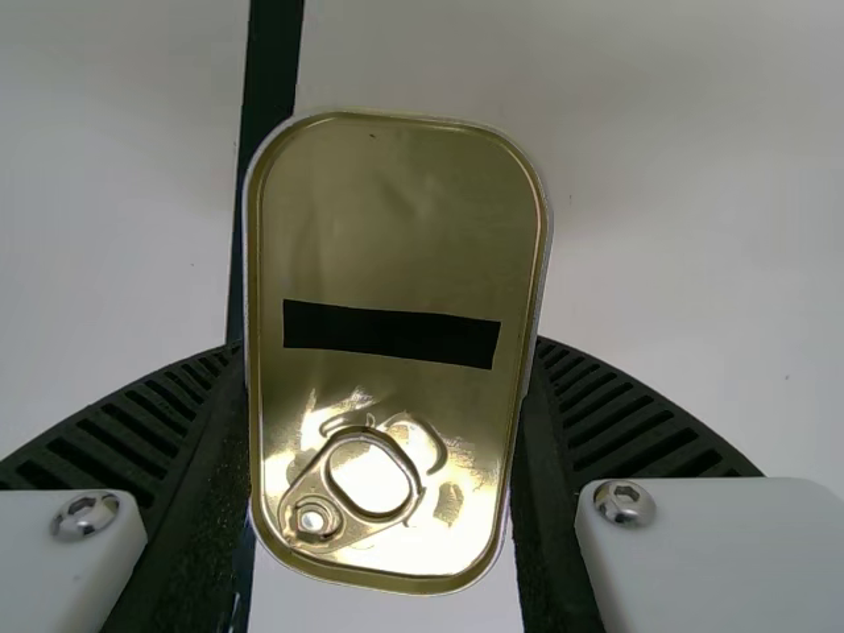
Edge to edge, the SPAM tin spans 5.4 cm.
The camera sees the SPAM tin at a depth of 9.3 cm.
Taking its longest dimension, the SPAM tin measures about 9.3 cm.
